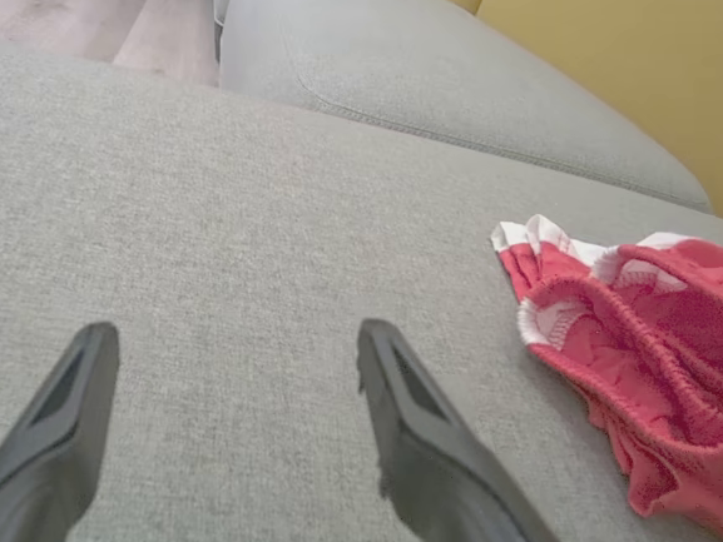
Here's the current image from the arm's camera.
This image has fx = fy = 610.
**Question:** What's the depth to pixel column 484, row 368?
**Answer:** 9.4 inches.

**Question:** What's nearer the camera in this picture, pixel column 634, row 36 or pixel column 382, row 68?
**Answer:** Pixel column 382, row 68.

**Question:** Give me the range from the camera to pixel column 129, row 533.
**Answer:** 5.6 inches.

**Question:** When you look at this picture and think about how far things are from the camera, which would you say is nearer, pixel column 521, row 35 or pixel column 521, row 230?
**Answer:** Pixel column 521, row 230.

**Question:** Please compute the straight-line distance between pixel column 521, row 230 and pixel column 129, row 533.
**Answer:** 9.4 inches.

**Question:** From the camera, how far is pixel column 647, row 457?
**Answer:** 8.5 inches.

